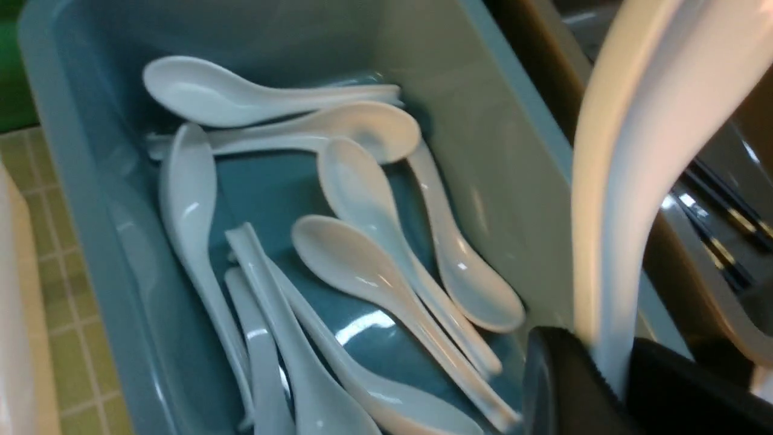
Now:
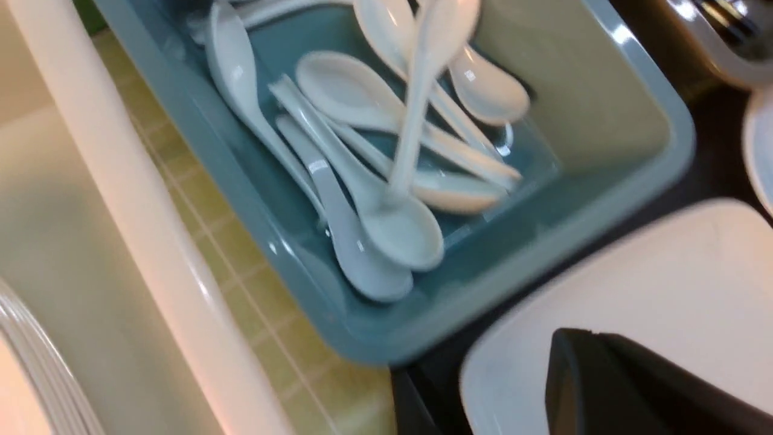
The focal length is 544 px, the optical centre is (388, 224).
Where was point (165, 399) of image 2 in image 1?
out of view
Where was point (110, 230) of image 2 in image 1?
out of view
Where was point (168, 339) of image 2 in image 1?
out of view
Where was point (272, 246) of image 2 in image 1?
out of view
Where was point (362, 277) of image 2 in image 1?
out of view
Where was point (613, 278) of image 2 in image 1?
out of view
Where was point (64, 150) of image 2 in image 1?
out of view
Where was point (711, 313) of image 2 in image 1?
out of view
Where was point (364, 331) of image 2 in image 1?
out of view
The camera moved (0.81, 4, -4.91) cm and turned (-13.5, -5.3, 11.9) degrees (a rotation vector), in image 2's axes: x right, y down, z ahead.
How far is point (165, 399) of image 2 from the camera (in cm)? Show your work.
Match in image 1: out of view, so can't triangulate
Depth by eye ≈ 32.5 cm
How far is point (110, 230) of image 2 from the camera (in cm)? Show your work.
Match in image 1: out of view, so can't triangulate
Depth by eye ≈ 33.7 cm
